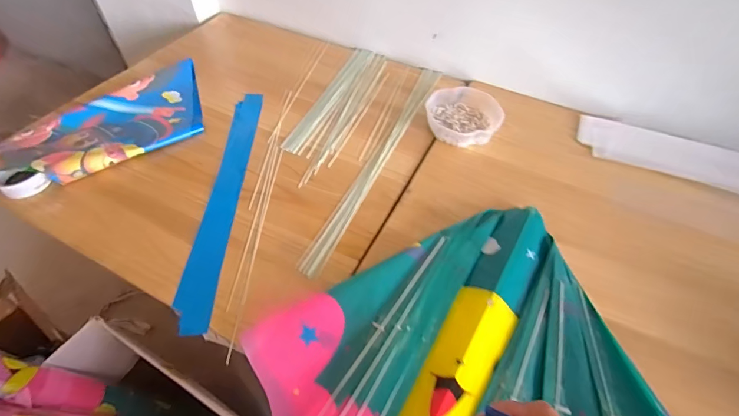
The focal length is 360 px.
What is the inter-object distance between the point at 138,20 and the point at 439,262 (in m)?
1.473

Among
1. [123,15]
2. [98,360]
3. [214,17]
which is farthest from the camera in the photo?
[123,15]

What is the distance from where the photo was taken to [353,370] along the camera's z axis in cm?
46.3

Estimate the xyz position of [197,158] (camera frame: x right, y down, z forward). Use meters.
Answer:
(-0.339, -0.097, 0.713)

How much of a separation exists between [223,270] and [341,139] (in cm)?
35.8

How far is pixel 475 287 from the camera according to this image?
53.4 centimetres

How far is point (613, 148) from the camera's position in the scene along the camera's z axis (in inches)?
30.06

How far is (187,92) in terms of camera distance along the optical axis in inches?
33.58

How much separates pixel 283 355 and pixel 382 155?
423mm

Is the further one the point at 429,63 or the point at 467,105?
the point at 429,63

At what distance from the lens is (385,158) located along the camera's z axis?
2.397 ft

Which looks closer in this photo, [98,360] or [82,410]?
[82,410]

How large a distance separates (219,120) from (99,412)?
0.573 m

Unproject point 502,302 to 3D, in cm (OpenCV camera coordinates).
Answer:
(19.0, 13.5, 51.7)

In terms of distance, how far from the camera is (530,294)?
0.536 m

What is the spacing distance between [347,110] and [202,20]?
0.634 m

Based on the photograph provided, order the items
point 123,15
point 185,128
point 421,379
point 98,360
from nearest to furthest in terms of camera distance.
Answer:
point 421,379
point 98,360
point 185,128
point 123,15

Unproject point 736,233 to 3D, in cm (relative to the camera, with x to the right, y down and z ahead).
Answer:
(59.7, 4.1, 58.9)

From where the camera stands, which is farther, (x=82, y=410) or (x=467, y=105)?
(x=467, y=105)

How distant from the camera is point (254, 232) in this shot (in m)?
0.613

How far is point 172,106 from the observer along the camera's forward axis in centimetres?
83.1

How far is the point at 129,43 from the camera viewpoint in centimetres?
137.9

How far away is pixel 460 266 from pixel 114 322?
3.260 ft
